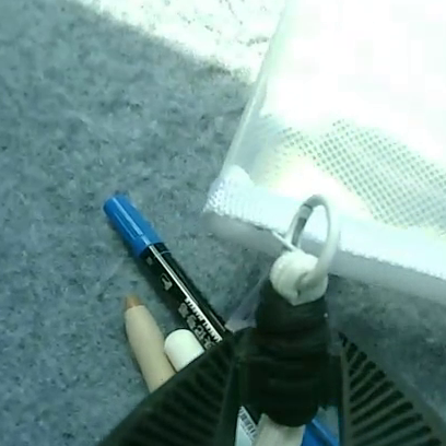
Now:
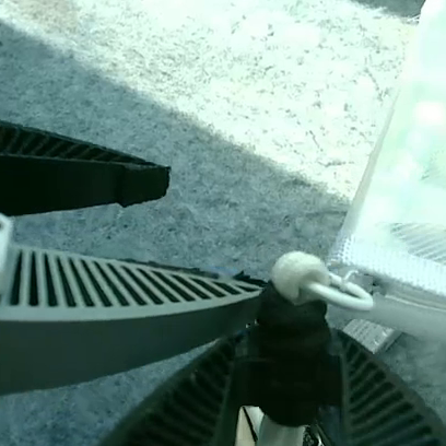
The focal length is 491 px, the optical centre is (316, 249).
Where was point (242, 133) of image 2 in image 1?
[137, 8]
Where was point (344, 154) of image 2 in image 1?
[270, 27]
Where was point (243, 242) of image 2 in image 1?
[152, 155]
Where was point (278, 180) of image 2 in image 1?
[189, 69]
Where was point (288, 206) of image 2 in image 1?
[204, 102]
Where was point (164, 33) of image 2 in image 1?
out of view
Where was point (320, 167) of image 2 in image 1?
[241, 47]
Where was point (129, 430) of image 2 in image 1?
on the gripper
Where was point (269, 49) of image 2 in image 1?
out of view
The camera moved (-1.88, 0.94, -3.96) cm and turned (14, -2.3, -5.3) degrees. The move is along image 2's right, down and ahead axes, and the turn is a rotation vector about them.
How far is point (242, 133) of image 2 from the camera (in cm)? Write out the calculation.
Same point in image 1: (137, 8)
Lens distortion: small
Corrected for the turn = (137, 8) rotated by (-14, 2.3, 5.3) degrees = (189, 132)
Parallax in x = 189 - 242 = -53 px
Pixels from centre = 189 - 316 = -127 px
Depth = (focal length * move right - pixels from centre * move ahead) / parallax = (491 * (-1.88) - (-127) * (-3.96)) / (-53) = (-923.08 - 502.92) / (-53) = -1426 / (-53) = 26.9 cm
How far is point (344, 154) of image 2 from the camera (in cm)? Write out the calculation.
Same point in image 1: (270, 27)
Lens distortion: small
Corrected for the turn = (270, 27) rotated by (-14, 2.3, 5.3) degrees = (306, 158)
Parallax in x = 306 - 344 = -38 px
Pixels from centre = 306 - 316 = -10 px
Depth = (focal length * move right - pixels from centre * move ahead) / parallax = (491 * (-1.88) - (-10) * (-3.96)) / (-38) = (-923.08 - 39.6) / (-38) = -962.68 / (-38) = 25.3 cm
